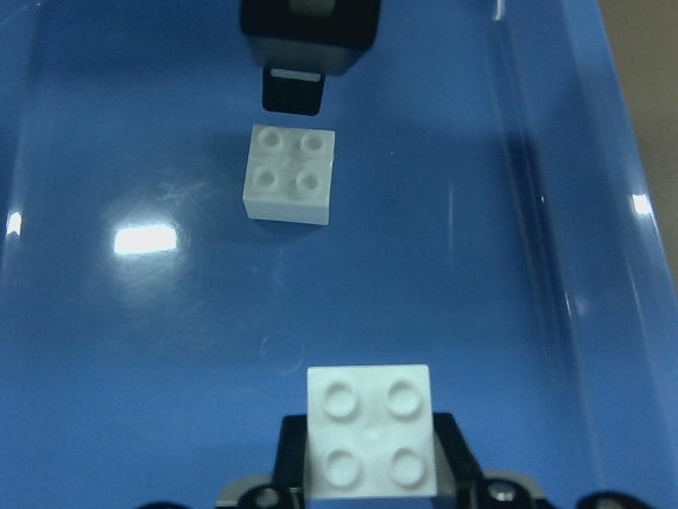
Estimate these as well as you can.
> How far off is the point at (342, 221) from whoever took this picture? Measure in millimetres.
219 millimetres
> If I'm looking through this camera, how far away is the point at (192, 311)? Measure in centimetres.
20.6 centimetres
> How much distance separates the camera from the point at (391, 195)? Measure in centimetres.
22.4 centimetres
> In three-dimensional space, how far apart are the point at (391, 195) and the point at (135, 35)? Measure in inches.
5.4 inches
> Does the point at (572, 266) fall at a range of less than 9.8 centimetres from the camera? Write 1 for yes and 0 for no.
0
